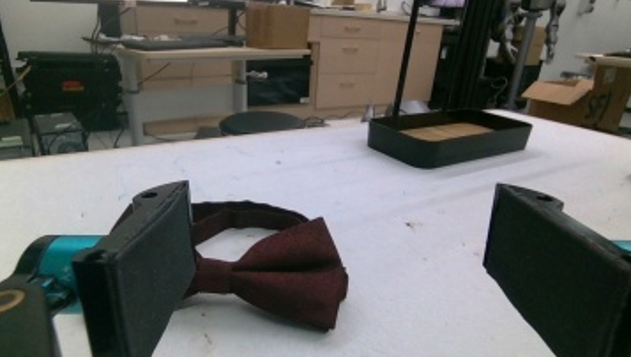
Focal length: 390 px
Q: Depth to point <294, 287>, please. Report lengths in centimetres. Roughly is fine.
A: 18 centimetres
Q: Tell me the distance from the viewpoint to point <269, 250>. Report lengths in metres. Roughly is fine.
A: 0.19 metres
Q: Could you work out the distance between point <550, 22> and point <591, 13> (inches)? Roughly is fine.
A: 35 inches
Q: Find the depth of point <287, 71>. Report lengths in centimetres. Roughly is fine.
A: 284 centimetres
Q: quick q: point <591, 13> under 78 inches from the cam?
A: No
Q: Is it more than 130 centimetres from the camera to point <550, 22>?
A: Yes
